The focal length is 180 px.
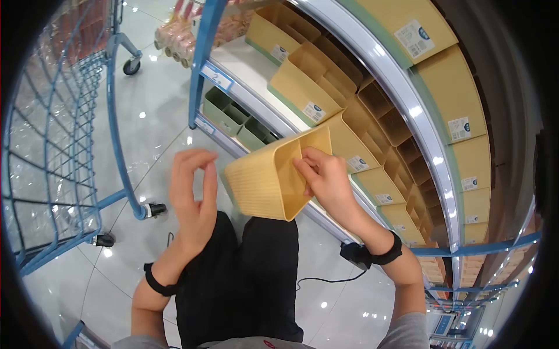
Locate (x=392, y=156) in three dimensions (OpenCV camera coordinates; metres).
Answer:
(0.322, -0.053, 0.414)

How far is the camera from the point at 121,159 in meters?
0.346

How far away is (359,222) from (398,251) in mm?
97

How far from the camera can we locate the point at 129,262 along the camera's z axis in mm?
463

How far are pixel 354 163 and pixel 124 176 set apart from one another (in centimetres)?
60.7

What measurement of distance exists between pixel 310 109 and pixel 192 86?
33.3cm

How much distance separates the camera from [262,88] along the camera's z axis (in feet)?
1.272

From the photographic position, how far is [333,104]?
335mm

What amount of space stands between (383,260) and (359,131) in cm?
29.7

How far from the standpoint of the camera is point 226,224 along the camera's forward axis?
21.68 inches

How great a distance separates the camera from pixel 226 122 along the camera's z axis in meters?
0.561

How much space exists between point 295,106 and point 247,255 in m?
0.402

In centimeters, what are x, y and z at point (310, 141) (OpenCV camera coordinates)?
(6.7, -6.3, 32.9)

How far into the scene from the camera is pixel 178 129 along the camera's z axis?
67.6 centimetres

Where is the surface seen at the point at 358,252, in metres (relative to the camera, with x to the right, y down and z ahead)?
(0.139, 0.129, 0.256)

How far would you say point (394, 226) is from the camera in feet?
1.701

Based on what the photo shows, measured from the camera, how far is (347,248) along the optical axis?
0.269 meters

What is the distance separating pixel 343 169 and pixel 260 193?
11.1 centimetres
